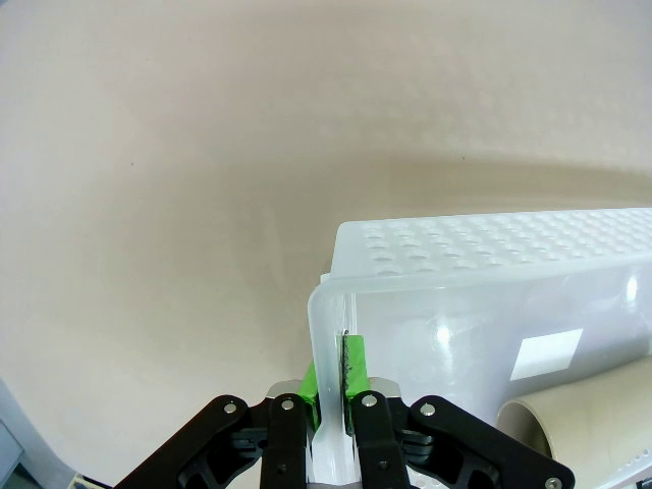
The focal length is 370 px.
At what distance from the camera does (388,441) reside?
83mm

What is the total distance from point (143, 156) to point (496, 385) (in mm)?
260

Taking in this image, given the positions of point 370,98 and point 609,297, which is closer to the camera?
point 370,98

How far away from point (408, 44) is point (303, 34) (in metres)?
0.051

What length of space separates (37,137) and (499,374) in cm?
34.7

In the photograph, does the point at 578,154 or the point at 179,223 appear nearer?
the point at 578,154

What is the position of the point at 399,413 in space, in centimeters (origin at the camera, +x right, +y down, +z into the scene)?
(2.2, 4.8, 10.0)

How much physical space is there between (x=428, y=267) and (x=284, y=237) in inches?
4.27

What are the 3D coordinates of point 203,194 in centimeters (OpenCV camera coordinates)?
(-6.8, -3.1, 19.6)

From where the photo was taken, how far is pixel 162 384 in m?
0.268

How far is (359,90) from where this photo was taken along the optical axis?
0.547 feet

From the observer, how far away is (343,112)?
0.564ft

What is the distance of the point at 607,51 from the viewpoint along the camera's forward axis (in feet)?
0.450

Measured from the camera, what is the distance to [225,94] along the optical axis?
0.173 metres

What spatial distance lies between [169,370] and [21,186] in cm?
18.4

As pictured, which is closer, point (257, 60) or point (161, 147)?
point (257, 60)

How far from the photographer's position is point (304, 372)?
0.241m

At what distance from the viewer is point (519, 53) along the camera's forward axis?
0.487 ft

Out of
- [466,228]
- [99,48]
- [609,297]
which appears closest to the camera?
[466,228]

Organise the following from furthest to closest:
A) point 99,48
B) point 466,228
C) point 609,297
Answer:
point 609,297
point 99,48
point 466,228

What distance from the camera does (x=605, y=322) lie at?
196mm

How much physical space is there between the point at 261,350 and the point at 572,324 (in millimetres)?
206

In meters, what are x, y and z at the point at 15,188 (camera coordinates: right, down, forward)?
(-0.236, -0.046, 0.207)
